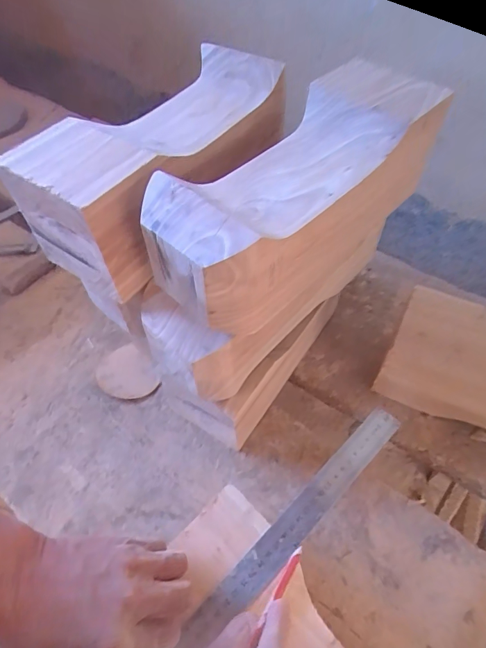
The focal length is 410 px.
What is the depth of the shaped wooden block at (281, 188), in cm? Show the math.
Endpoints: (155, 282), (450, 90)
Real span ≈ 33.1 cm
Span in the image = √((450 - 155)² + (282 - 90)²) = 352 px
Depth = focal length · real span / span in the image = 410 · 33.1 / 352 = 38.6 cm
